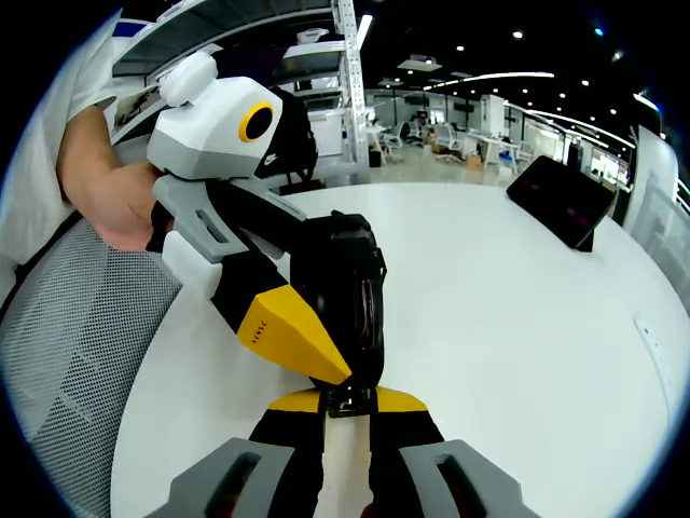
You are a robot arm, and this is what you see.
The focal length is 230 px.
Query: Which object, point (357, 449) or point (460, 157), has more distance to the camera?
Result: point (460, 157)
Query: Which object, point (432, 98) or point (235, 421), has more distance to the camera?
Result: point (432, 98)
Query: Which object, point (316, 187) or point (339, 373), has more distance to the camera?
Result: point (316, 187)
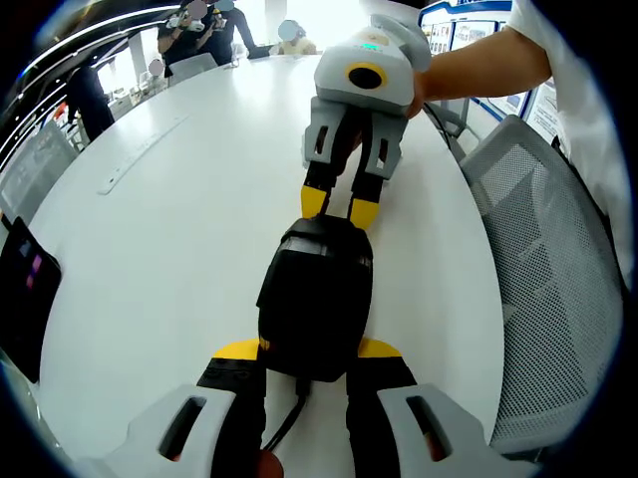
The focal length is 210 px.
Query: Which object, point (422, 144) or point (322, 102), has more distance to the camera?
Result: point (422, 144)
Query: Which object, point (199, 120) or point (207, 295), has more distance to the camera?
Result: point (199, 120)
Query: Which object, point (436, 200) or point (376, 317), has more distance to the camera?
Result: point (436, 200)
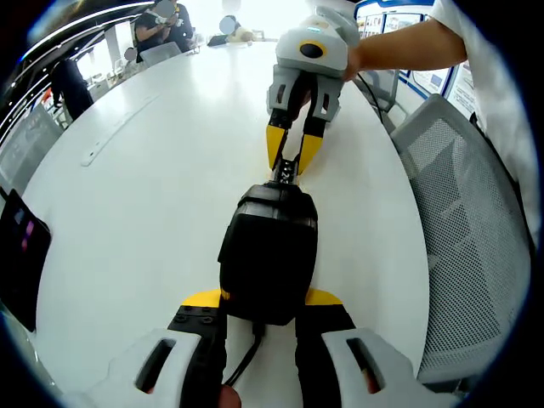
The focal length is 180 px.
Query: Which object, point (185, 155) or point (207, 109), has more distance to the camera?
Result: point (207, 109)
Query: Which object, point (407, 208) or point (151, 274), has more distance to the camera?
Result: point (407, 208)
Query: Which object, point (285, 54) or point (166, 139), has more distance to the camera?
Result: point (166, 139)
